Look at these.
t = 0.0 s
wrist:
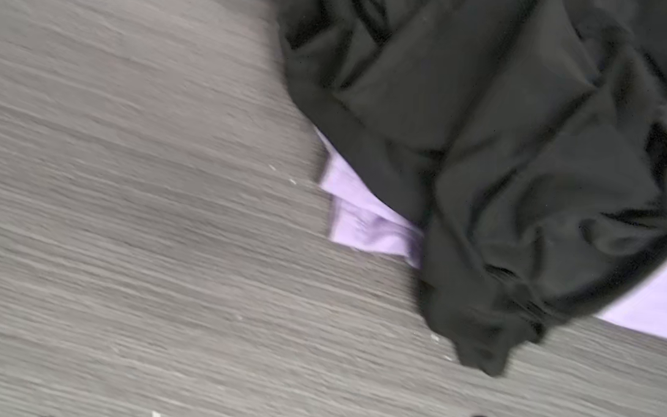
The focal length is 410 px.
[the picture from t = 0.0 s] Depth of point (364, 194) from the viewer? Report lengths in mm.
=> 250
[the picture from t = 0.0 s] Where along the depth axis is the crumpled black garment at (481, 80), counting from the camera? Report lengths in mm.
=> 225
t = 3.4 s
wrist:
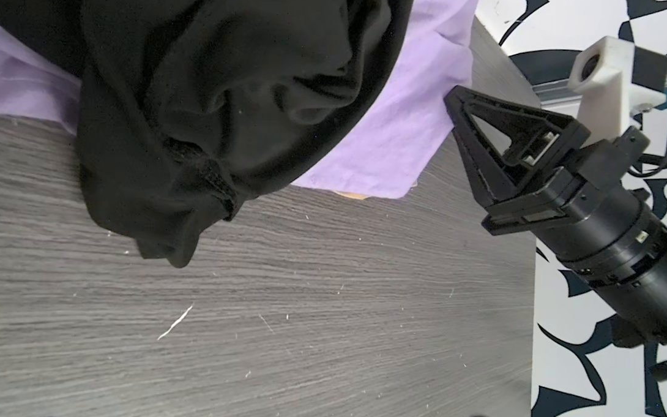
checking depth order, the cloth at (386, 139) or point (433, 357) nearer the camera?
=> cloth at (386, 139)
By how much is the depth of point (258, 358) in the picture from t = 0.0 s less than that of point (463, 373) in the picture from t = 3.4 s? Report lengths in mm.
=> 289
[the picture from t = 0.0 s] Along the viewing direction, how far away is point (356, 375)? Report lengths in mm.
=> 232
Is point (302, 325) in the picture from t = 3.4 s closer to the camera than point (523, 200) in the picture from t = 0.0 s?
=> No.
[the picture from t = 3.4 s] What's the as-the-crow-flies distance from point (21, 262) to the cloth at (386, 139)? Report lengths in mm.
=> 236
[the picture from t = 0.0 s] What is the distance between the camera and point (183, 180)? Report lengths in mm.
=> 230
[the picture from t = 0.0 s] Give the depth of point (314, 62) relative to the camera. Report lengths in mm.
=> 246
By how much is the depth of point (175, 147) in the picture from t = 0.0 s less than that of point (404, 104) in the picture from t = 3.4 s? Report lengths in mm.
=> 71
